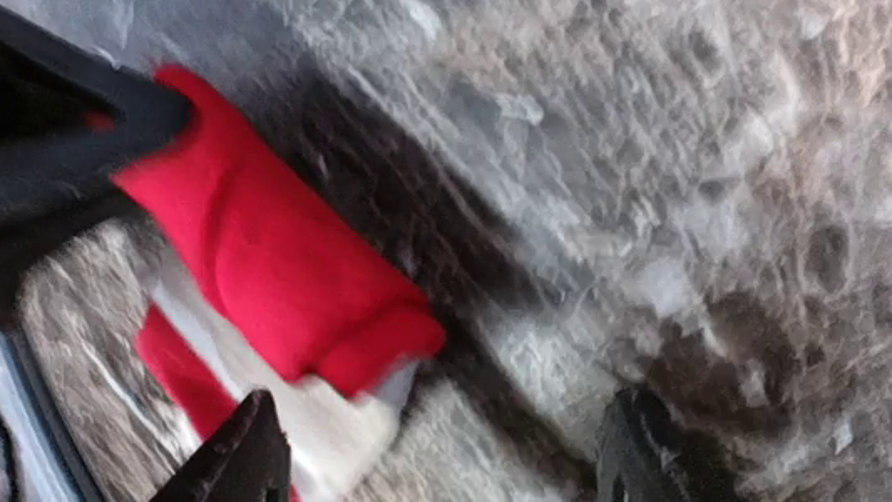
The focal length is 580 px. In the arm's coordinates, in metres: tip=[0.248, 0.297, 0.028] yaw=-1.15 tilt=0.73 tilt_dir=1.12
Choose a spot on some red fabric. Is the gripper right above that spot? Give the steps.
Red fabric: pixel (310, 293)
Spot straight below the gripper: (486, 436)
Gap right in the picture ~ -0.017 m
Gap up in the picture ~ 0.032 m
Picture right, in the arm's axes = (cos(yaw), sin(yaw)) = (cos(-1.15), sin(-1.15)) = (0.408, -0.913)
Picture up, in the arm's axes = (-sin(yaw), cos(yaw)) = (0.913, 0.408)
Move = gap right * picture right + gap up * picture up = -0.017 * (0.408, -0.913) + 0.032 * (0.913, 0.408) = (0.022, 0.029) m
Goal = tip + move = (0.248, 0.297) + (0.022, 0.029) = (0.270, 0.326) m
Distance to move = sqrt(0.022**2 + 0.029**2) = 0.036 m
Lined up (within 0.02 m)? 0.036 >= 0.02, so no
